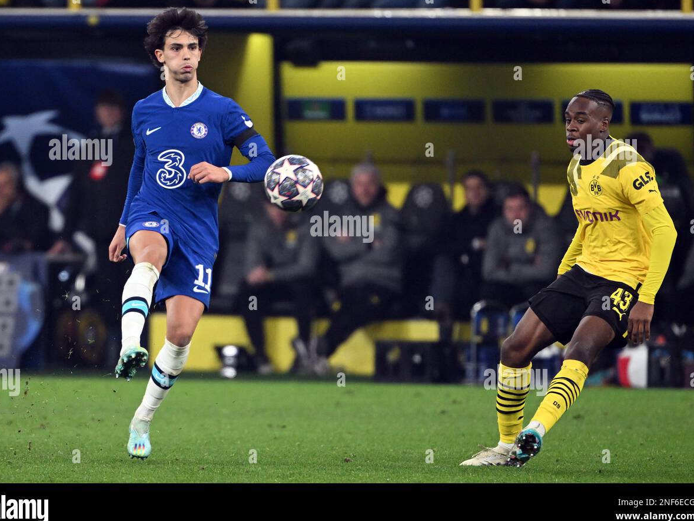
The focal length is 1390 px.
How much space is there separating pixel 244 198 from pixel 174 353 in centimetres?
692

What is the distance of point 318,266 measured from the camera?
13054 mm

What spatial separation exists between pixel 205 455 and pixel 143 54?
24.6ft

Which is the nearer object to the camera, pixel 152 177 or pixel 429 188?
pixel 152 177

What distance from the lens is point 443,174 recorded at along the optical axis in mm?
14211

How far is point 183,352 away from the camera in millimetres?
6796

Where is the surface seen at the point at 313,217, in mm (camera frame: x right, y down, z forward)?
(-314, -400, 13029)

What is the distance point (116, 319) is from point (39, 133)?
2.10 meters

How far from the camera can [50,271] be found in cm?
1295

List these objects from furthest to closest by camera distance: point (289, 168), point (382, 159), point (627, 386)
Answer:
point (382, 159) → point (627, 386) → point (289, 168)

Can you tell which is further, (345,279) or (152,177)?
(345,279)

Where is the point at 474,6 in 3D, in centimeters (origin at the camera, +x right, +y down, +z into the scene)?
(118, -234, 1287)

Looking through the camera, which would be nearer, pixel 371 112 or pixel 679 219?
pixel 679 219

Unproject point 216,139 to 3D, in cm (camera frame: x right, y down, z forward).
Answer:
(-64, -59, 684)

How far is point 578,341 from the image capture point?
6.47 metres

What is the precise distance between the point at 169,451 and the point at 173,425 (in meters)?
1.53

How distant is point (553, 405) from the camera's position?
632 centimetres

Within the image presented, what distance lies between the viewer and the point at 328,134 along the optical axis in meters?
14.3

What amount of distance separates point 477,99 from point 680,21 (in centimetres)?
232

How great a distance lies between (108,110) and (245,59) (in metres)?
1.80

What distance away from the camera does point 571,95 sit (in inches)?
558

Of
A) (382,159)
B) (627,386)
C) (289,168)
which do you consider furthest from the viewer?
(382,159)

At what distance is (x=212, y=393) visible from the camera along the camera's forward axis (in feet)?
36.6
